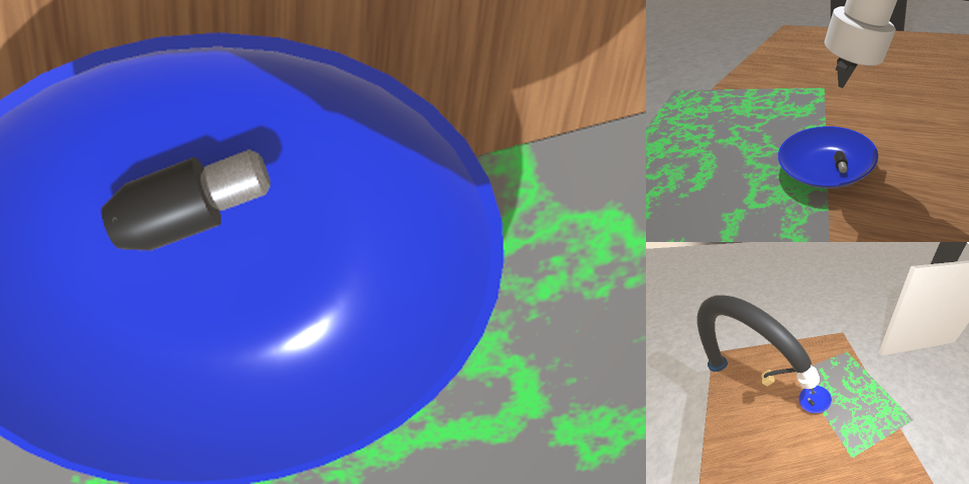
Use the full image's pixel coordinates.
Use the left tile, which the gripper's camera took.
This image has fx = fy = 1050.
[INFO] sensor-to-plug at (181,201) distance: 230 mm
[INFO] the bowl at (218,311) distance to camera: 272 mm
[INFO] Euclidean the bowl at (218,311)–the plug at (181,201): 51 mm
